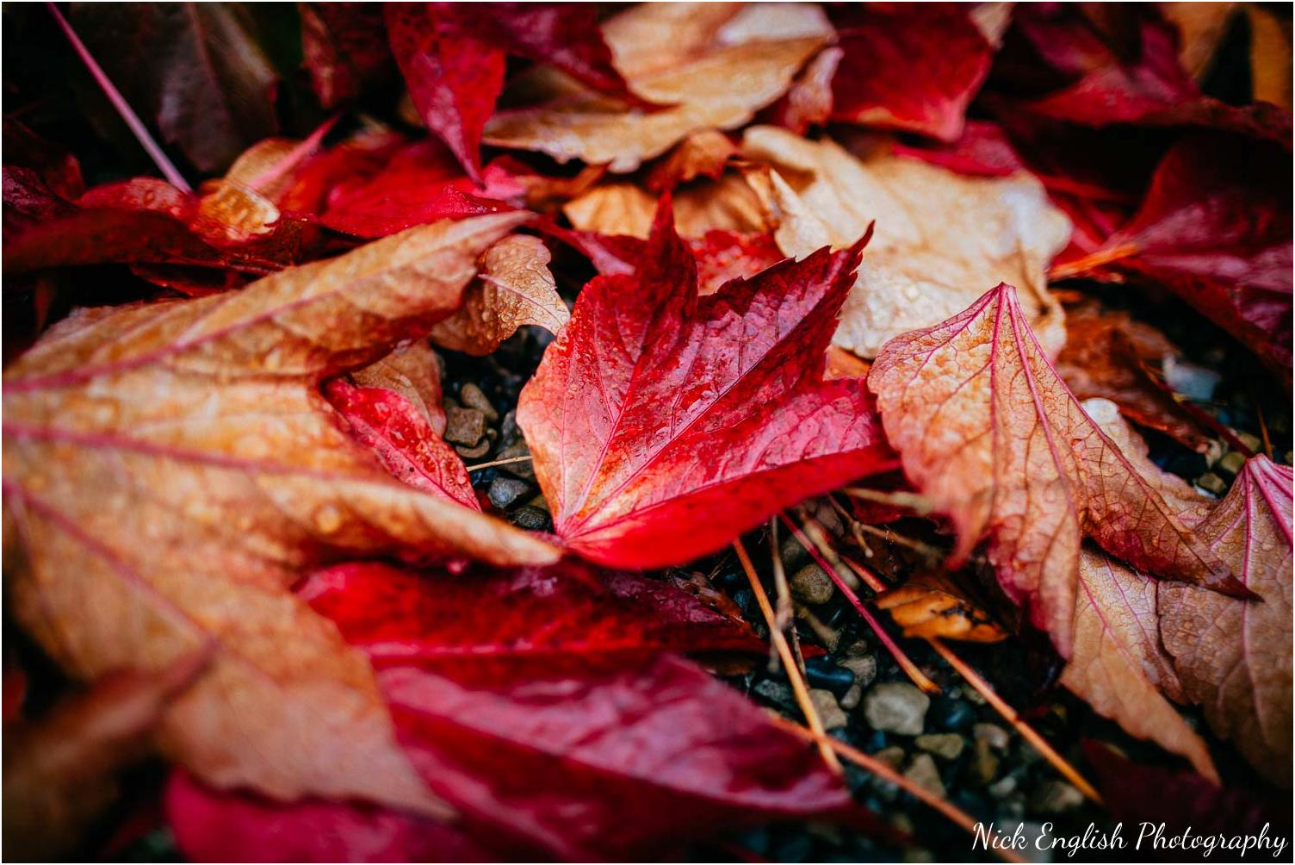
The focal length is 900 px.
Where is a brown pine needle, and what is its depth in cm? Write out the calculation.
Position in the image: (788, 659)
Opposite edges: (736, 540), (837, 774)
Size in the image = √((837 − 736)² + (774 − 540)²) = 255 px
True size ≈ 4.8 cm
Distance from the camera = focal length × true size / size in the image = 900 × 4.8 / 255 = 16.9 cm
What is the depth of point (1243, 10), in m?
0.256
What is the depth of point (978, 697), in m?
0.175
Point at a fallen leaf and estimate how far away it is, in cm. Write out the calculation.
Position in the image: (693, 406)
Opposite edges: (540, 486), (856, 263)
Size in the image = √((856 − 540)² + (486 − 263)²) = 387 px
True size ≈ 7.2 cm
Distance from the camera = focal length × true size / size in the image = 900 × 7.2 / 387 = 16.7 cm
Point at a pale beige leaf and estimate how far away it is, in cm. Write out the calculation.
Position in the image: (911, 233)
Opposite edges: (742, 151), (1058, 303)
Size in the image = √((1058 − 742)² + (303 − 151)²) = 351 px
True size ≈ 8.7 cm
Distance from the camera = focal length × true size / size in the image = 900 × 8.7 / 351 = 22.3 cm
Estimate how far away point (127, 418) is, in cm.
14.1
